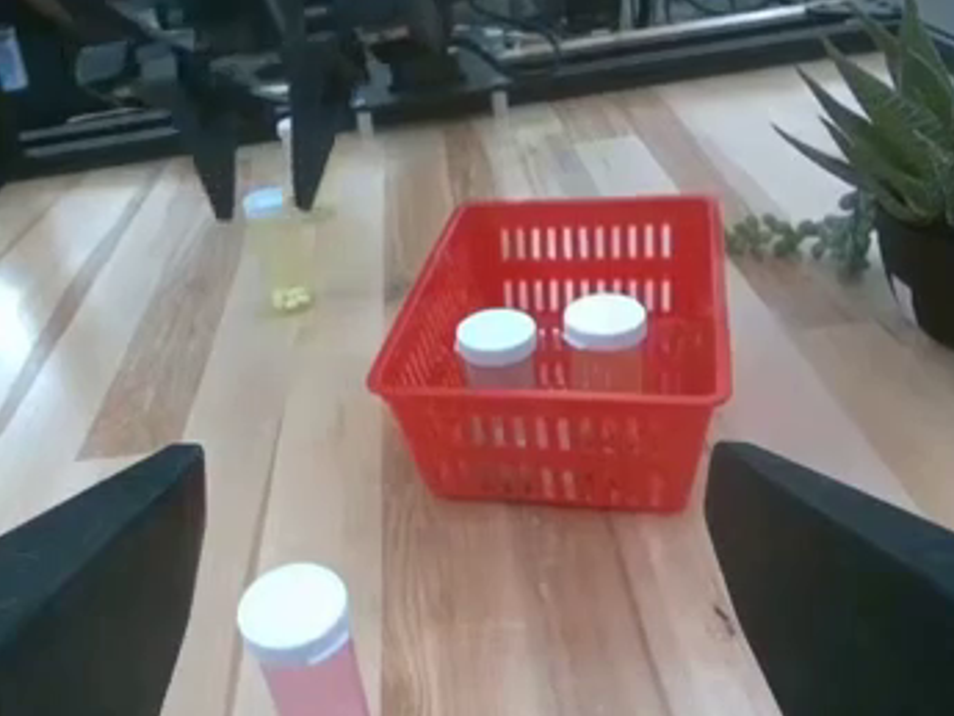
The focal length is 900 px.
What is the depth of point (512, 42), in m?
0.799
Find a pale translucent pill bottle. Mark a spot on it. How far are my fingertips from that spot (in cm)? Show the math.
Where the fingertips would meet: at (459, 474), depth ~ 10.9 cm
Pale translucent pill bottle: at (496, 333), depth ~ 29.5 cm
Ahead = object depth - fingertip depth = 29.5 - 10.9 = 18.6 cm
Right of the fingertips ~ 3.0 cm
Down from the fingertips ~ -1.5 cm
Straight-line distance = sqrt(ahead**2 + right**2 + down**2) = sqrt(18.6**2 + 3.0**2 + (-1.5)**2) = 18.9 cm
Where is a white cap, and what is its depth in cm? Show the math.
Pixel: (294, 620)
Edges: (239, 615), (347, 615)
Size in the image = 347 - 239 = 108 px
Real size ~ 2.5 cm
Depth = focal length * real size / size in the image = 900 * 2.5 / 108 = 20.8 cm
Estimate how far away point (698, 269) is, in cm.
34.9
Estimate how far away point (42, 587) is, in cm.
6.8
